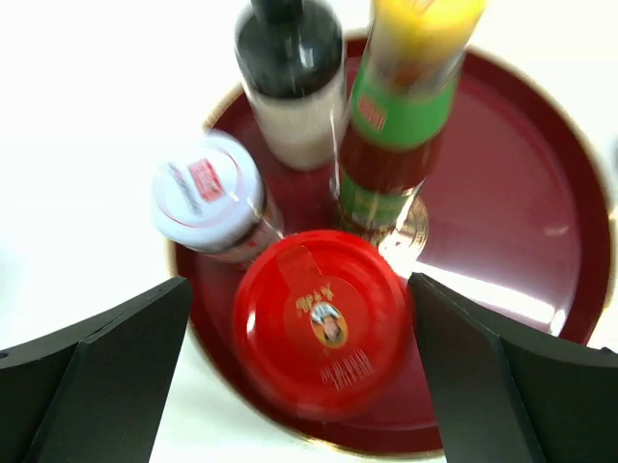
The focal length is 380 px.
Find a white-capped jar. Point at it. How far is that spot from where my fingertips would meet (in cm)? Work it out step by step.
Where the fingertips would meet: pixel (297, 284), depth ~ 14.9 cm
White-capped jar: pixel (213, 206), depth ~ 20.1 cm
Ahead = object depth - fingertip depth = 20.1 - 14.9 = 5.2 cm
Right of the fingertips ~ -4.6 cm
Down from the fingertips ~ -3.4 cm
Distance = sqrt(ahead**2 + right**2 + down**2) = sqrt(5.2**2 + (-4.6)**2 + (-3.4)**2) = 7.7 cm
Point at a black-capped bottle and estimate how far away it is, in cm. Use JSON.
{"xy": [291, 47], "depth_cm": 19.3}
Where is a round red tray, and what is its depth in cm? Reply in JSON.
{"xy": [518, 240], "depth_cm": 27.7}
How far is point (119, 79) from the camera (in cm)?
34.6
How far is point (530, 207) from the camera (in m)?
0.282
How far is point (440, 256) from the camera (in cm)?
28.0
